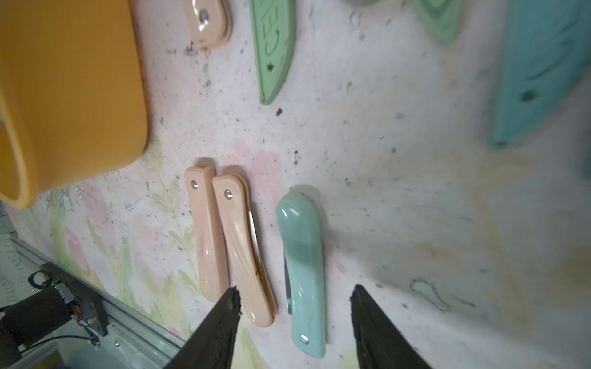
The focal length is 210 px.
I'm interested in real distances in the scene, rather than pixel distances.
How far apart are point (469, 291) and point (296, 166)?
0.09 metres

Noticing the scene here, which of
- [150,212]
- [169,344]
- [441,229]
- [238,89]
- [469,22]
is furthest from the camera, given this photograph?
[169,344]

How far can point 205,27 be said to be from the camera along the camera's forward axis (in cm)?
9.9

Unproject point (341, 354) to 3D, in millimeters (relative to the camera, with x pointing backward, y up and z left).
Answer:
(-129, -100, -30)

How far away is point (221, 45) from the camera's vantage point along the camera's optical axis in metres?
0.11

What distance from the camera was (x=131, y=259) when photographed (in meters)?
0.23

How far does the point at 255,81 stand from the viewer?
0.10 meters

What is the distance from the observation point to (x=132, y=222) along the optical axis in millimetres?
202

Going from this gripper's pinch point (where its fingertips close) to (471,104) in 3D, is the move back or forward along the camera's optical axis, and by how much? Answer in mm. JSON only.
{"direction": "back", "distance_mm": 24}

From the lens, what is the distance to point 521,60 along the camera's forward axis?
2.37 inches

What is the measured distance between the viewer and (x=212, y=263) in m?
0.14

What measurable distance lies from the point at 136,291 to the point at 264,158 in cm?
25.0

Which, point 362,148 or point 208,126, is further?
point 208,126

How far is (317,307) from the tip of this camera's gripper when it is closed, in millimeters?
31

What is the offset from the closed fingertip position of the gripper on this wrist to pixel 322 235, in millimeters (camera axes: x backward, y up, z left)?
(-16, 24, -16)

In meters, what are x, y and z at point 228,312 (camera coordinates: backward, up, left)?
(-0.080, -0.047, 0.025)

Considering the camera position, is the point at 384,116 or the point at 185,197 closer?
the point at 384,116

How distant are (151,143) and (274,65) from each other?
118 millimetres

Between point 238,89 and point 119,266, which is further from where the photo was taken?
point 119,266

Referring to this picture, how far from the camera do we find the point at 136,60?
12.9cm

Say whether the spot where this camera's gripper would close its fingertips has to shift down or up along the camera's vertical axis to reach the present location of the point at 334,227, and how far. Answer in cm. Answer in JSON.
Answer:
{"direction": "up", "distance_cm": 2.9}

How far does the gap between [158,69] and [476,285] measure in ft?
0.65

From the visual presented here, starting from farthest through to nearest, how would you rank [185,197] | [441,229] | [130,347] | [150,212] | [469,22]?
[130,347] → [150,212] → [185,197] → [441,229] → [469,22]

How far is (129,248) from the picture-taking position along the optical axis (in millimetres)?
221

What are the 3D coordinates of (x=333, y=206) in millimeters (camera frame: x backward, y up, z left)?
(-104, -12, -21)

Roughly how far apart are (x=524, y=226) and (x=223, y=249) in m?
0.15

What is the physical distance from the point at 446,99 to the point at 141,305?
1.105ft
